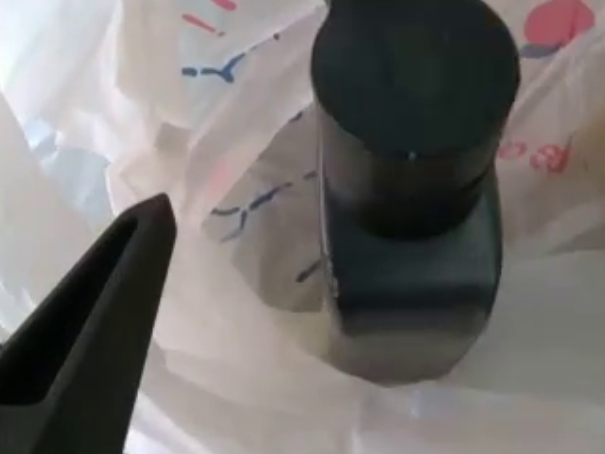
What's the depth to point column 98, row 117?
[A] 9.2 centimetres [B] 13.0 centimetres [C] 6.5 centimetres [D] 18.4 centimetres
D
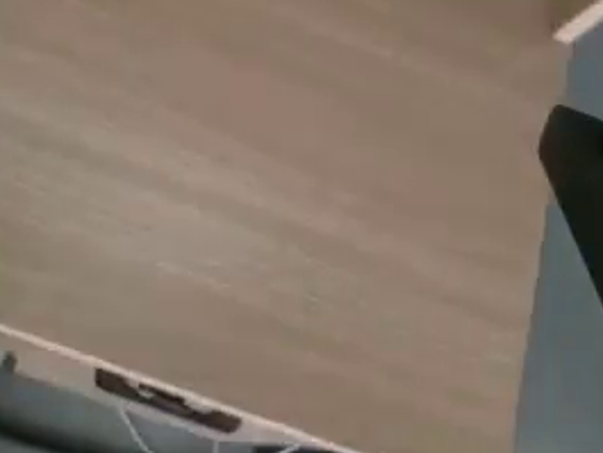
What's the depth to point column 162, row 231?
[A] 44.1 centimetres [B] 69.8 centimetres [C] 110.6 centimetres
A
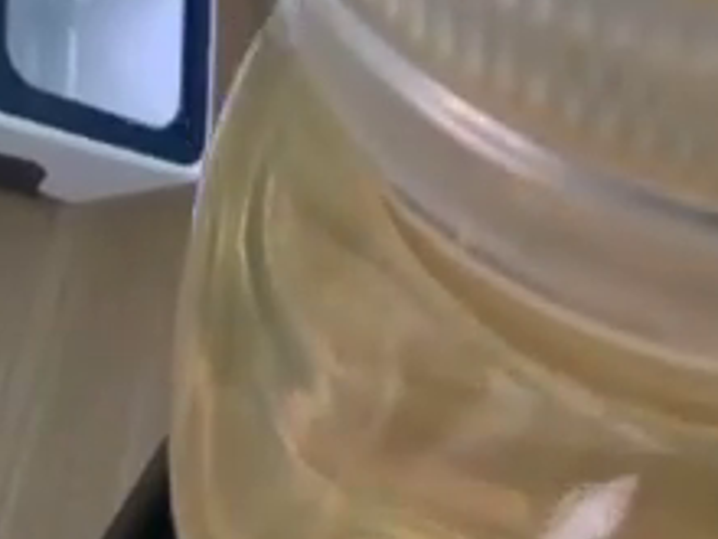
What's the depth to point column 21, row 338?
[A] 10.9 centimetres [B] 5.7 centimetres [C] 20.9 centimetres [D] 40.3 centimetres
D
